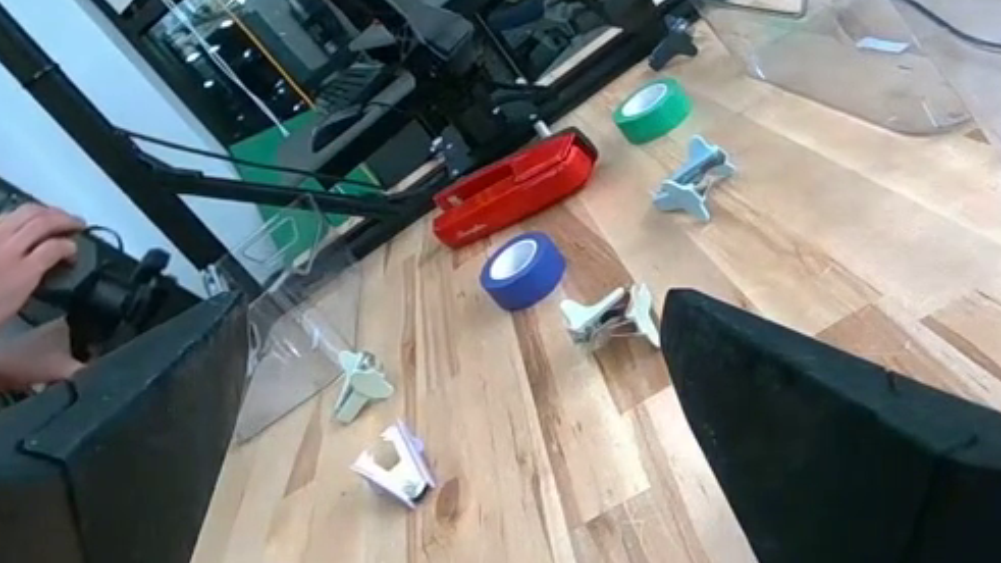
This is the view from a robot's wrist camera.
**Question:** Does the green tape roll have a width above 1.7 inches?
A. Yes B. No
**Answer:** A

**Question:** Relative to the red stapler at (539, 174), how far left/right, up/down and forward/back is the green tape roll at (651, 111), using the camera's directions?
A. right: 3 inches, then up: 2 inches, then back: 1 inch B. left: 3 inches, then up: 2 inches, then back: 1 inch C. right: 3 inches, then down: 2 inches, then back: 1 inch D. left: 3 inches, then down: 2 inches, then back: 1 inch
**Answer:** A

